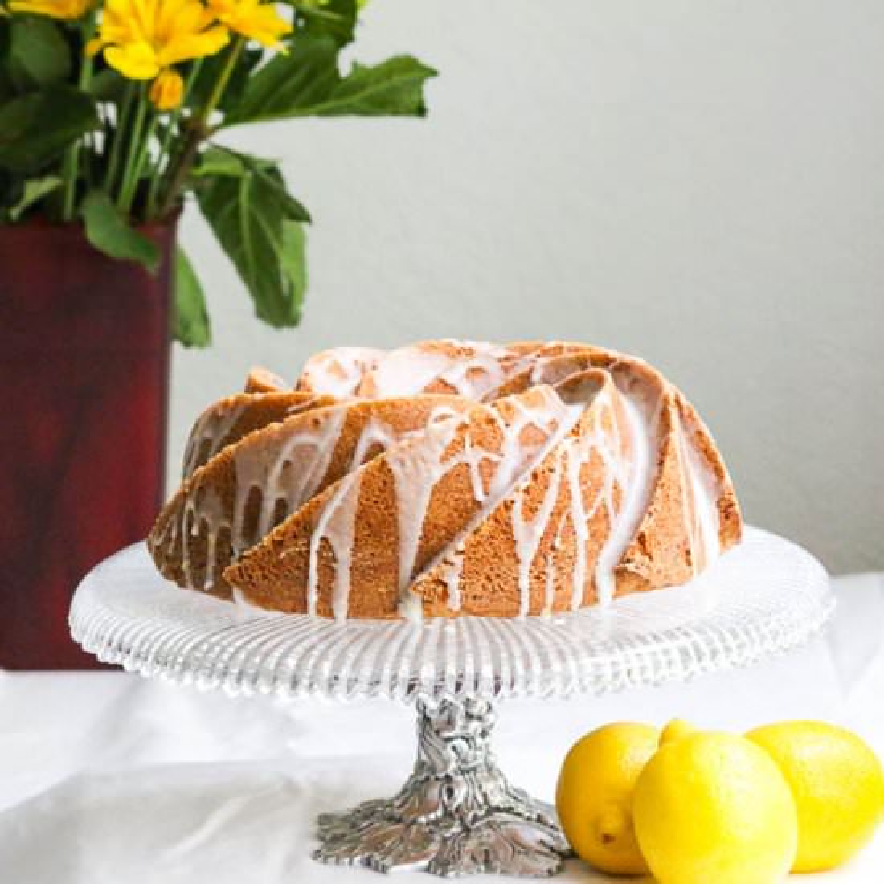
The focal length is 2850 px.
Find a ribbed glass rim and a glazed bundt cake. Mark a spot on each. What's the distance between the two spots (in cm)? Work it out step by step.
Ribbed glass rim: at (455, 650), depth ≈ 110.4 cm
Glazed bundt cake: at (447, 486), depth ≈ 114.5 cm
Gap across the image ≈ 6.3 cm
Depth gap = 114.5 - 110.4 = 4.1 cm
Distance = √(gap across the image² + depth gap²) = √(6.3² + 4.1²) = 7.5 cm
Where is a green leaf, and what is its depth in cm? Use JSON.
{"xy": [330, 89], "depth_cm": 167.6}
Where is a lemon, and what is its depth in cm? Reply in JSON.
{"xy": [605, 794], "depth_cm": 116.8}
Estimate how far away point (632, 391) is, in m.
1.214
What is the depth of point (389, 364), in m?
1.268
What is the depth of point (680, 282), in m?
2.225
